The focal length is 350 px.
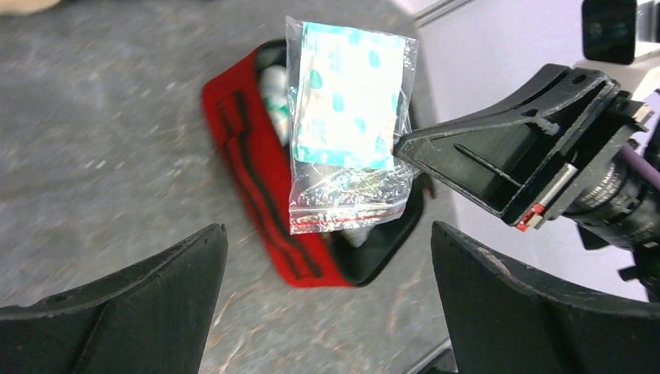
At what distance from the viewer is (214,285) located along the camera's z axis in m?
0.132

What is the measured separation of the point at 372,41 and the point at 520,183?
0.127m

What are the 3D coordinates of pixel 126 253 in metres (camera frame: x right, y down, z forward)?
(-0.158, 0.052, 0.273)

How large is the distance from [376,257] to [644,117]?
27.7 centimetres

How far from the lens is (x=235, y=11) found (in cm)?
41.0

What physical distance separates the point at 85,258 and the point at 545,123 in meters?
0.318

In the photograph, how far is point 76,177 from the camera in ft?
0.846

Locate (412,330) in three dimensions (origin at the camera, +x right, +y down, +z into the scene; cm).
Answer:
(13.1, 22.9, 56.0)

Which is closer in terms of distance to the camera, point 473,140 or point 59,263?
point 473,140

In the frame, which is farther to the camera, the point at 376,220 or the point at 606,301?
the point at 376,220

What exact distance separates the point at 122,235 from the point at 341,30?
0.732 ft

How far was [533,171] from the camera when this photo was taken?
0.215 meters

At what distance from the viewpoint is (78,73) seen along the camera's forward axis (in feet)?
0.894

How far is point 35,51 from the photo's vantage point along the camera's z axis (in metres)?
0.255

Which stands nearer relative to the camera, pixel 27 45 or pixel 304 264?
pixel 27 45

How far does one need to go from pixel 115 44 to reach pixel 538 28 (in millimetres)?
786

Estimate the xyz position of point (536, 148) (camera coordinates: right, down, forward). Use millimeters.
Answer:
(127, -24, 215)

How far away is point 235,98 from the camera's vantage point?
0.314 meters

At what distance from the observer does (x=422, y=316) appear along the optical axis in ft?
1.947

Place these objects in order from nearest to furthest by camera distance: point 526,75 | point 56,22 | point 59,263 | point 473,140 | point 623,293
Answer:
1. point 473,140
2. point 59,263
3. point 56,22
4. point 623,293
5. point 526,75

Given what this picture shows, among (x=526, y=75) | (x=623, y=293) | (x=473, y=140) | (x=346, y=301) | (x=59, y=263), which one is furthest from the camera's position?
(x=526, y=75)

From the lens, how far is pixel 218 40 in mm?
383

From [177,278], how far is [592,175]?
8.84 inches
